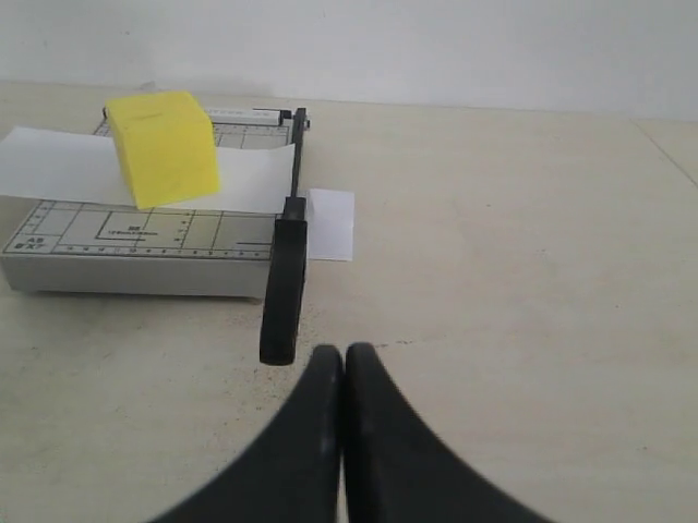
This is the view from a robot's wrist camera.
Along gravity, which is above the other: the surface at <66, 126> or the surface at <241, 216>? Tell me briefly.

The surface at <241, 216> is higher.

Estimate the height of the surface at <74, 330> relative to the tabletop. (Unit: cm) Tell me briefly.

It's 0.0 centimeters up.

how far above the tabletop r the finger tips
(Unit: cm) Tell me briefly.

The drop is 17.1 centimeters.

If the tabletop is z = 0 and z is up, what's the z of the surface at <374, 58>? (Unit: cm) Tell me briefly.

Its height is 5.6 centimeters.

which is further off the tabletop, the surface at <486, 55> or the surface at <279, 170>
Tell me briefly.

The surface at <486, 55> is higher.

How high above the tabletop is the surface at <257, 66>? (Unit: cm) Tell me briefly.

It's 3.8 centimeters up.

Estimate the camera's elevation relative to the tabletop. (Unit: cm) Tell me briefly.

It's 26.9 centimeters up.

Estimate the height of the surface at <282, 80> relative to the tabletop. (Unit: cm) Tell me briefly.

Its height is 2.3 centimeters.

